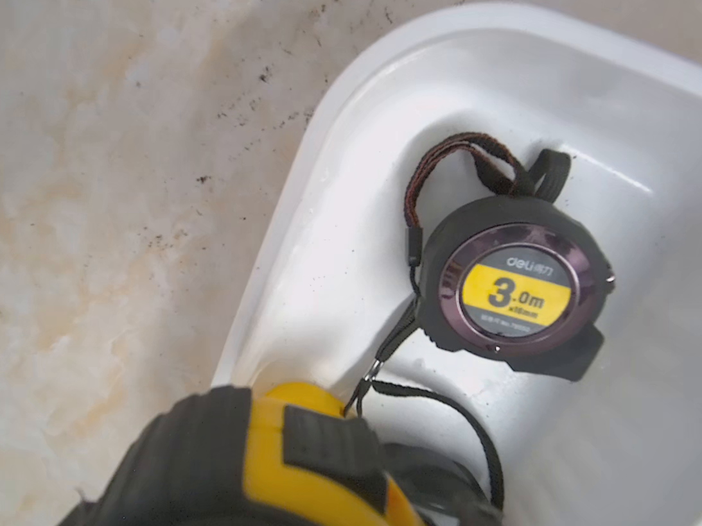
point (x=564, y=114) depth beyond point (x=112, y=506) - 0.114 m
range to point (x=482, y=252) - 0.158 m
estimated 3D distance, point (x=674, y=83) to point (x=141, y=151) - 0.184 m
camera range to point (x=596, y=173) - 0.188 m
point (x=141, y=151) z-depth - 0.187 m
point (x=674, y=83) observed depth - 0.119 m
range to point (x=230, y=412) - 0.079 m
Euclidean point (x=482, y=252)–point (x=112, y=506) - 0.131 m
